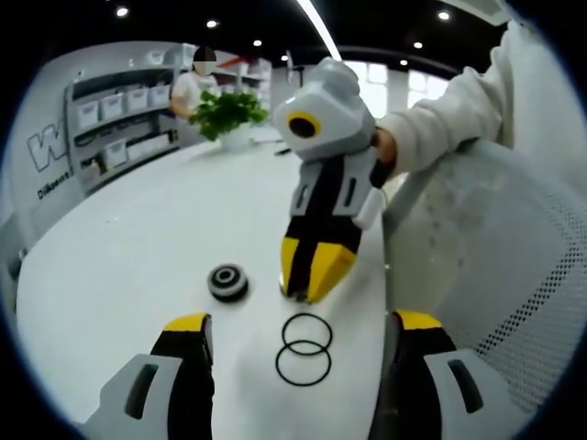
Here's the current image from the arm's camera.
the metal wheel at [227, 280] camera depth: 17.7 centimeters
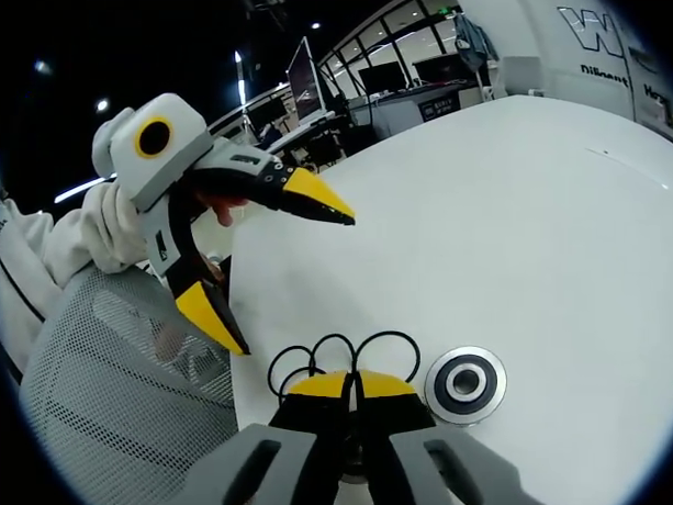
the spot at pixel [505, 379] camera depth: 7.6 centimeters
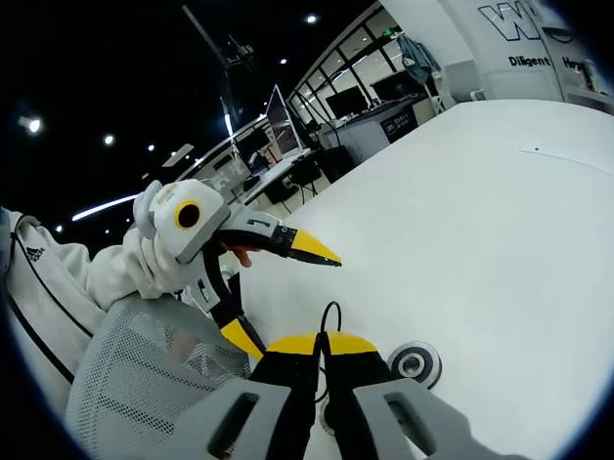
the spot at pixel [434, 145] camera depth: 42.6 centimeters
